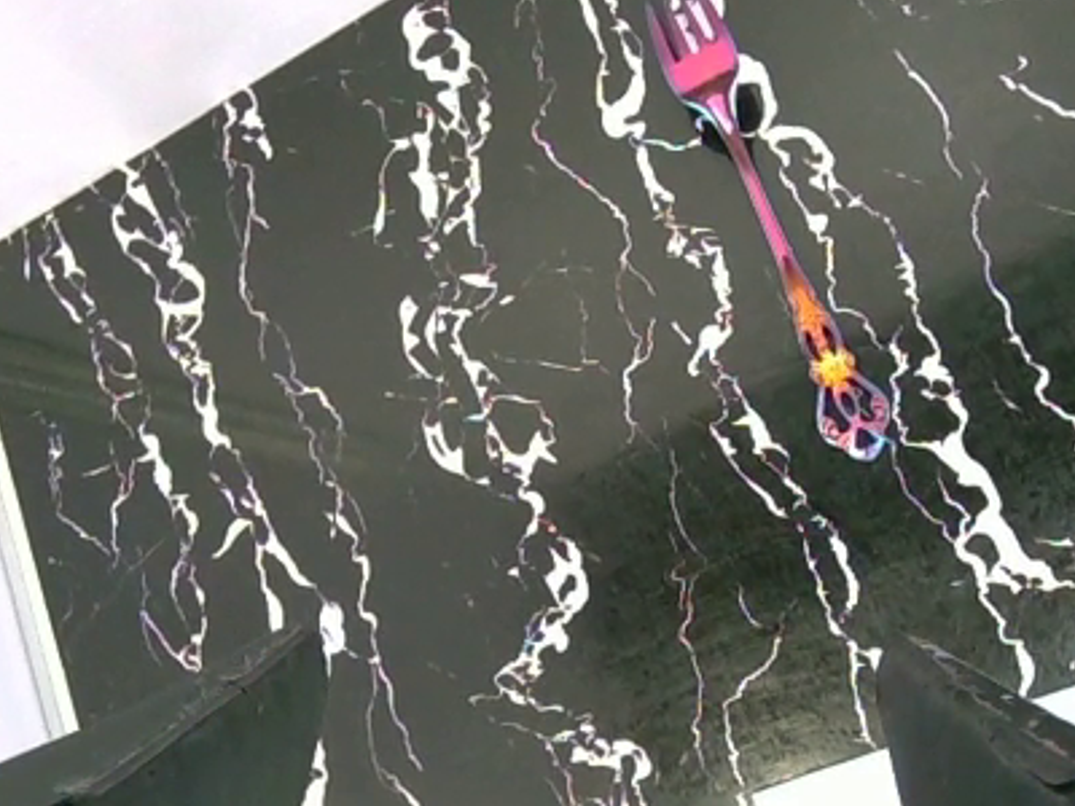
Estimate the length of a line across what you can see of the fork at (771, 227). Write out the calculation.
Real size ≈ 19.2 cm
Opposite edges: (676, 5), (871, 457)
Apparent size = √((871 - 676)² + (457 - 5)²) = 492 px
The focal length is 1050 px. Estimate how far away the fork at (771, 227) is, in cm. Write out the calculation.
Depth = focal length × real size / apparent size = 1050 × 19.2 / 492 = 41.0 cm
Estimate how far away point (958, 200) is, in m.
0.369
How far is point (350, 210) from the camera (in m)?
0.446
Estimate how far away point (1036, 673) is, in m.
0.352
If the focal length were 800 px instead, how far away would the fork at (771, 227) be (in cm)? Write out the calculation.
Depth = focal length × real size / apparent size = 800 × 19.2 / 492 = 31.2 cm
